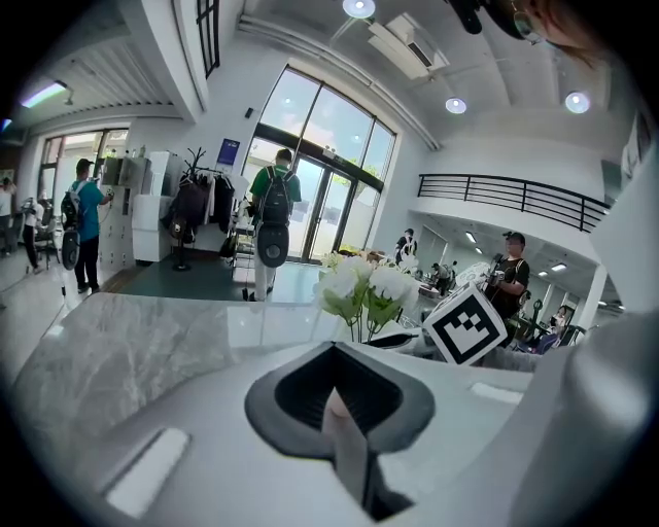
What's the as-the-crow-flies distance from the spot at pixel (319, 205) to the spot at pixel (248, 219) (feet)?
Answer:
About 5.7 feet apart.
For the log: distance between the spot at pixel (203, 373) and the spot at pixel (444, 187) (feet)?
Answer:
Around 18.3 feet, point to point.
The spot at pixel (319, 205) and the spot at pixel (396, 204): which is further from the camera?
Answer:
Looks like the spot at pixel (396, 204).
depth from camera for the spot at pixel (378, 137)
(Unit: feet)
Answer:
11.6 feet from the camera.
